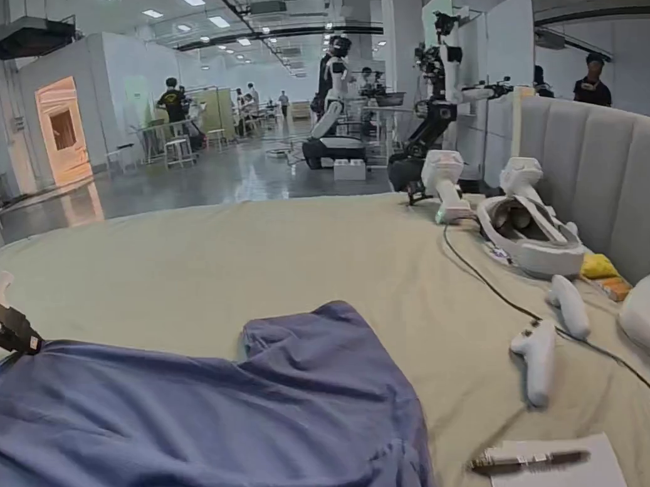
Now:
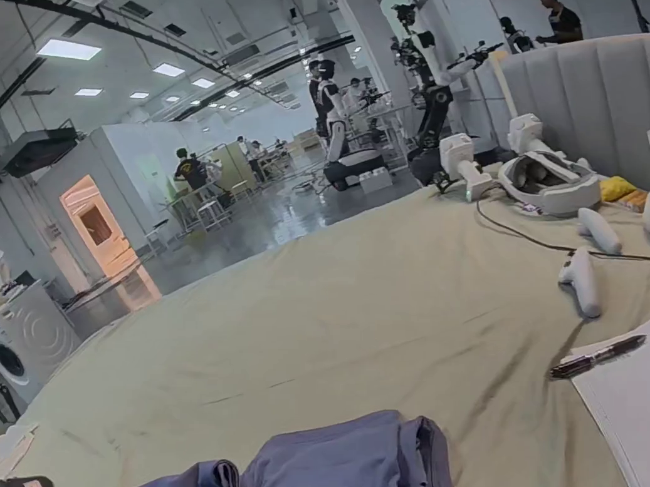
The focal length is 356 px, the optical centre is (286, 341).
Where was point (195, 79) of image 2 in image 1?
[213, 15]
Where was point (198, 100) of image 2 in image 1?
[208, 37]
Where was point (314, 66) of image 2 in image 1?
[332, 41]
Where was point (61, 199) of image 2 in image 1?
[36, 94]
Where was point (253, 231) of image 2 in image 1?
[213, 181]
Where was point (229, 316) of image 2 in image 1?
[138, 267]
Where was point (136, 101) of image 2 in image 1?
[147, 18]
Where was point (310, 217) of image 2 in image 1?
[275, 185]
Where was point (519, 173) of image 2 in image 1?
[501, 213]
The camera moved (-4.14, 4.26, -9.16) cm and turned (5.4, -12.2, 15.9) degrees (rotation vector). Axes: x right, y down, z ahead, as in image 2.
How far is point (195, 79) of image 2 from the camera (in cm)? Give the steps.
Same point in image 1: (213, 15)
Lens distortion: too large to triangulate
Estimated depth ≈ 591.6 cm
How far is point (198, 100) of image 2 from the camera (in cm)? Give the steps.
Same point in image 1: (208, 37)
Lens distortion: too large to triangulate
Estimated depth ≈ 621.2 cm
